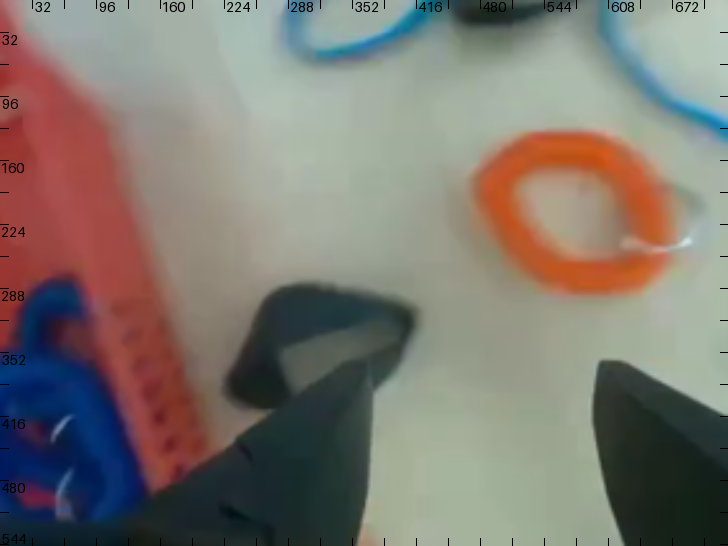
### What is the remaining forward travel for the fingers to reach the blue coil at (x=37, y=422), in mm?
62 millimeters

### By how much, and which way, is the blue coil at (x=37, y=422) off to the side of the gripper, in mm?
left 118 millimeters

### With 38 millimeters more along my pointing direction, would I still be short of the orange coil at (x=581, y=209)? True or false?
true

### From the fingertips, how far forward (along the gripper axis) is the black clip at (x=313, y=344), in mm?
65 millimeters

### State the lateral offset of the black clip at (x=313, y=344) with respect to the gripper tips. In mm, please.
left 39 millimeters

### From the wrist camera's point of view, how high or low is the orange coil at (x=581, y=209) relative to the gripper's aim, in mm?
up 8 millimeters

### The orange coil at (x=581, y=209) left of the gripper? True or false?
false

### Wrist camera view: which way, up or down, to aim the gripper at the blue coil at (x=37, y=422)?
down

